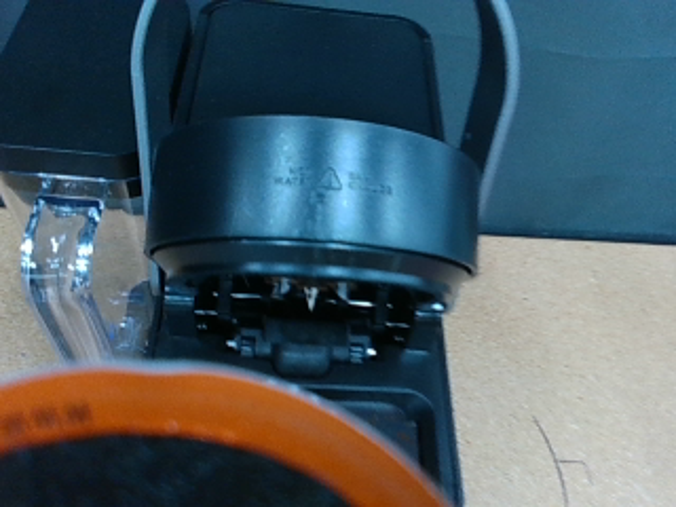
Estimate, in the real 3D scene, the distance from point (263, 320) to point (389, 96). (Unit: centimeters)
12.7 centimeters

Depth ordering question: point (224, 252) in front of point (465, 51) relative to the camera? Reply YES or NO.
YES

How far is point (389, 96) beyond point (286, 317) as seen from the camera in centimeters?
7.0 centimeters

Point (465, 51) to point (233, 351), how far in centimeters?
37.9 centimeters

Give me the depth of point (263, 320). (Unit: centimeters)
24.9 centimeters

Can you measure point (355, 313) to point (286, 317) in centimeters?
3.7 centimeters

